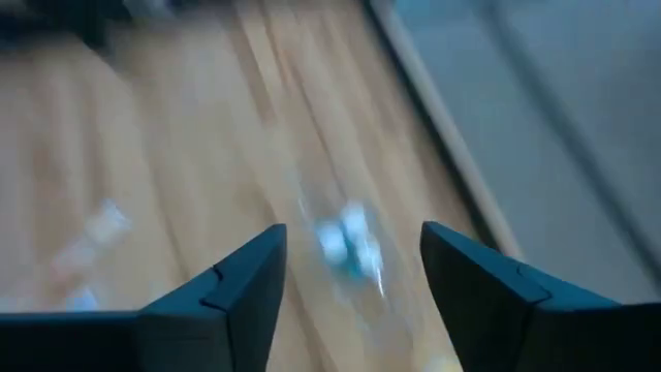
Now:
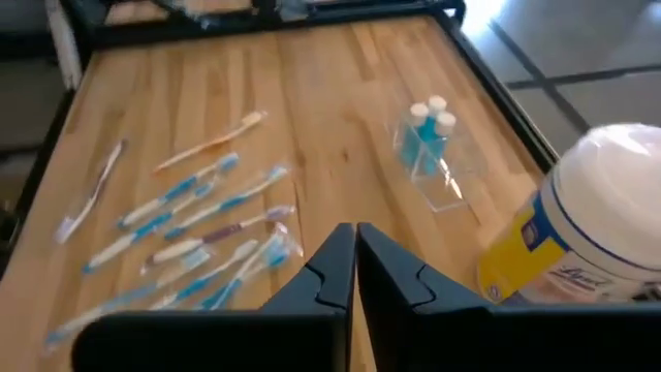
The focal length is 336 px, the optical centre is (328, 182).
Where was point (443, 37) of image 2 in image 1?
[370, 33]
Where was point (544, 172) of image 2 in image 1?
hidden
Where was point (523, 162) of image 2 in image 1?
hidden
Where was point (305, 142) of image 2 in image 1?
[189, 250]
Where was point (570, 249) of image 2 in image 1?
out of view
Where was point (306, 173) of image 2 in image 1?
hidden
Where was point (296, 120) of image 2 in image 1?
[174, 211]
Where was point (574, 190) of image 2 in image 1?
out of view
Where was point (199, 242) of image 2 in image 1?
out of view
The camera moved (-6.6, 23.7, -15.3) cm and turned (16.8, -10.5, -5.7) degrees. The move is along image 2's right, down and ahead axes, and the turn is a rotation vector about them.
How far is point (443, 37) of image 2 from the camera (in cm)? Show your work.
In image 1: (370, 33)
Lens distortion: small
Without the rotation = (370, 33) rotated by (-16.8, 10.5, 5.7) degrees = (439, 144)
Shift in y = 144 - 37 = 107 px
Pixels from centre = 144 - 182 = -38 px
Depth = (focal length · move down - pixels from centre · move ahead) / shift = (336 · 23.7 - (-38) · (-15.3)) / 107 = (7963.2 - 581.4) / 107 = 7381.8 / 107 = 69.0 cm
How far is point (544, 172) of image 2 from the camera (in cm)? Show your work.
In image 1: hidden, so can't triangulate
Depth ≈ 48.5 cm
